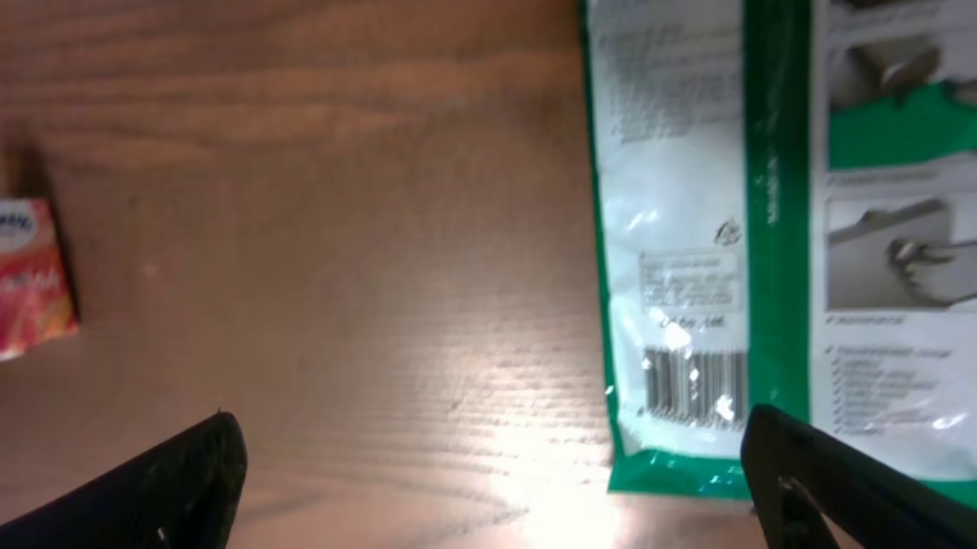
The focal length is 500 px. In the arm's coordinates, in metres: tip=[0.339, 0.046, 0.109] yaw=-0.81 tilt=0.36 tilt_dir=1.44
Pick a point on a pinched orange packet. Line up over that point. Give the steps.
Pinched orange packet: pixel (38, 319)
Where the gripper would land: (549, 313)
Error right in the picture ≈ -0.259 m
Error up in the picture ≈ -0.015 m
Picture right, in the arm's axes = (cos(yaw), sin(yaw)) = (cos(-0.81), sin(-0.81)) = (0.689, -0.724)
Picture up, in the arm's axes = (-sin(yaw), cos(yaw)) = (0.724, 0.689)
Move = error right × picture right + error up × picture up = -0.259 × (0.689, -0.724) + (-0.015) × (0.724, 0.689) = (-0.189, 0.177) m
Goal = tip + move = (0.339, 0.046) + (-0.189, 0.177) = (0.150, 0.223) m
Distance to move = √((-0.189)² + 0.177²) = 0.259 m
Lined up before the move (within 0.02 m)? 0.259 ≥ 0.02, so no
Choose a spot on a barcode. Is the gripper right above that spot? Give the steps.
Barcode: pixel (696, 380)
Where the gripper would land: (549, 313)
Error right in the picture ≈ 0.058 m
Error up in the picture ≈ -0.021 m
Picture right, in the arm's axes = (cos(yaw), sin(yaw)) = (cos(-0.81), sin(-0.81)) = (0.689, -0.724)
Picture up, in the arm's axes = (-sin(yaw), cos(yaw)) = (0.724, 0.689)
Move = error right × picture right + error up × picture up = 0.058 × (0.689, -0.724) + (-0.021) × (0.724, 0.689) = (0.025, -0.056) m
Goal = tip + move = (0.339, 0.046) + (0.025, -0.056) = (0.364, -0.010) m
Distance to move = √(0.025² + (-0.056)²) = 0.061 m
Lined up (within 0.02 m)? 0.061 ≥ 0.02, so no
